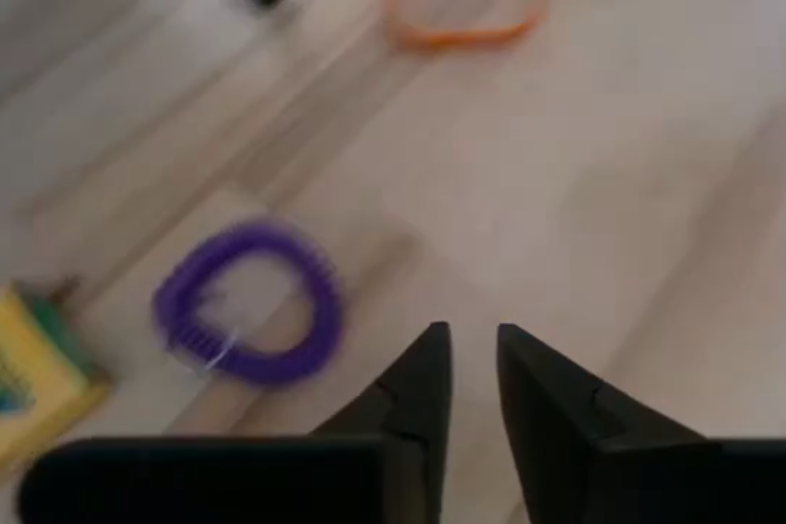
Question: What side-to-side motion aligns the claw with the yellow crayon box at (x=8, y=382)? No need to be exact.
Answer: Something like 0.12 m left.

